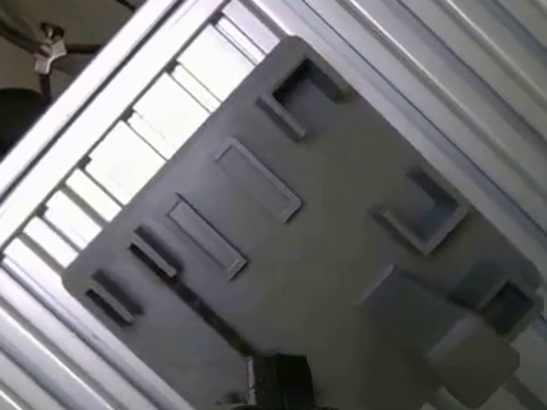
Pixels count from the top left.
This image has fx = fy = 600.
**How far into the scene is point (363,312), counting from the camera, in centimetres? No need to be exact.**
Somewhere near 37 cm.

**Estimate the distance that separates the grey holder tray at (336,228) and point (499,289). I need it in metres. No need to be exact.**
roughly 0.10 m

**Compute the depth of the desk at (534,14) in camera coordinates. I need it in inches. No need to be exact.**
Approximately 15 in.

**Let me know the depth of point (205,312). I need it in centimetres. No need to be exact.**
Roughly 35 cm.

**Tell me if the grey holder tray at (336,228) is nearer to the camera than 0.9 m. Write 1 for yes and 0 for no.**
1

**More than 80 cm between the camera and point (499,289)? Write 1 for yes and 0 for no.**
0

